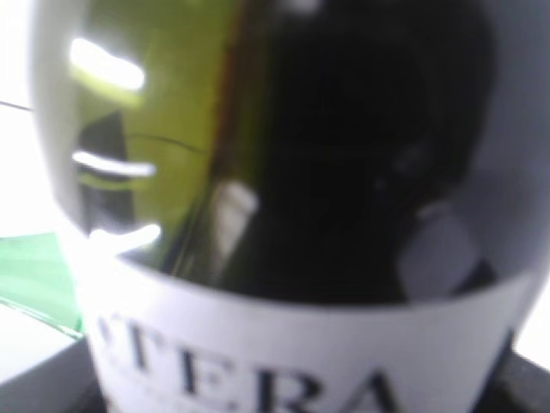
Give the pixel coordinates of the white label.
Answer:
[284,360]

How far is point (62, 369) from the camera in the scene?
0.07 metres
